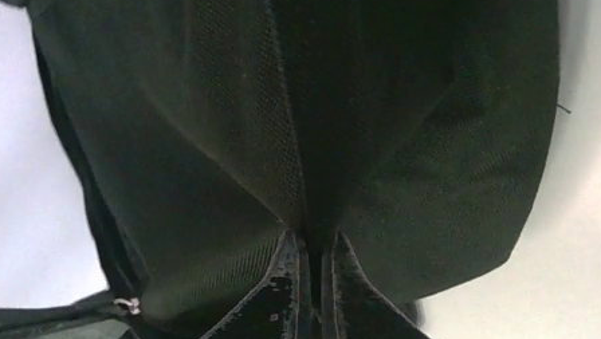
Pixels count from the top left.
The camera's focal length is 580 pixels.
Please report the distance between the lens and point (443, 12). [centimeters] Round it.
It's 18 centimeters away.
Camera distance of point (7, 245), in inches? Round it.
Around 31 inches.
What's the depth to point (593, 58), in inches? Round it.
Depth: 7 inches.
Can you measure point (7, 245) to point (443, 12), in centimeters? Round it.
Around 78 centimeters.
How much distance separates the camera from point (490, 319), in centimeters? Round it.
Its depth is about 25 centimeters.
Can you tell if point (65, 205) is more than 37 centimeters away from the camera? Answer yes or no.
Yes
